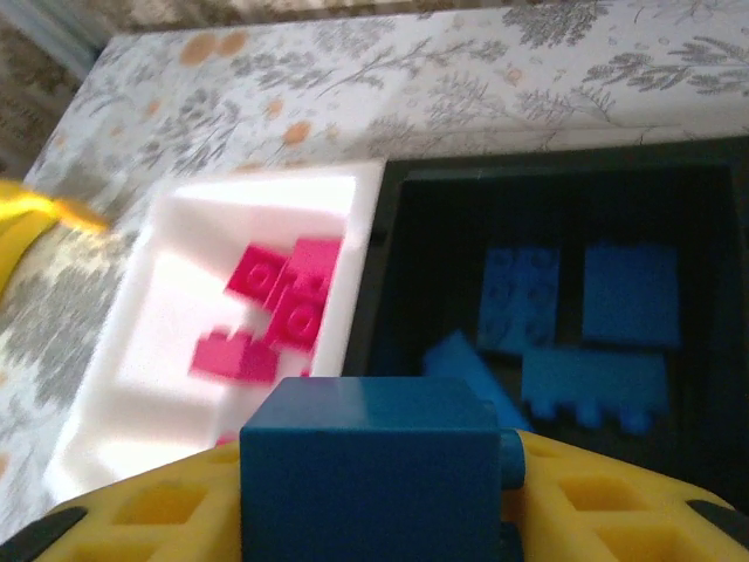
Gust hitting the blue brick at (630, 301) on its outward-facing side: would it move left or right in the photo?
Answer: left
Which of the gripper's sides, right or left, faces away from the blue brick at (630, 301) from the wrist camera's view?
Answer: left
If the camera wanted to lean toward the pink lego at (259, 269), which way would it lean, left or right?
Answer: left
